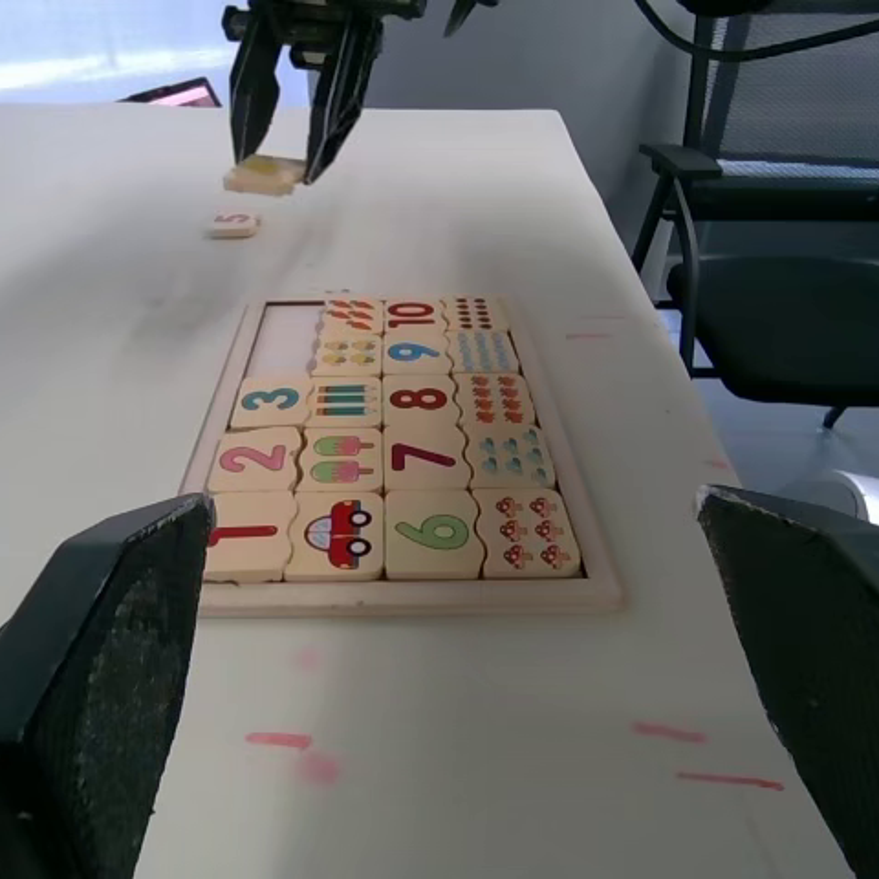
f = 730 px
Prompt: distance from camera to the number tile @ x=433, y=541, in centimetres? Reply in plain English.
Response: The z-distance from the camera to the number tile @ x=433, y=541 is 21.2 centimetres.

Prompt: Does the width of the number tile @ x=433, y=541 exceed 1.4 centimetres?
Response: yes

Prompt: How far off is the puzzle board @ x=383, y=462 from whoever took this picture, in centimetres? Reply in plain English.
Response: From where the picture was taken, the puzzle board @ x=383, y=462 is about 24.2 centimetres away.

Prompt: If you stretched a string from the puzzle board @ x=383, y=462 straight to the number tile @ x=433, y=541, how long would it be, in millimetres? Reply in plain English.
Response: distance from the puzzle board @ x=383, y=462 to the number tile @ x=433, y=541 is roughly 40 millimetres

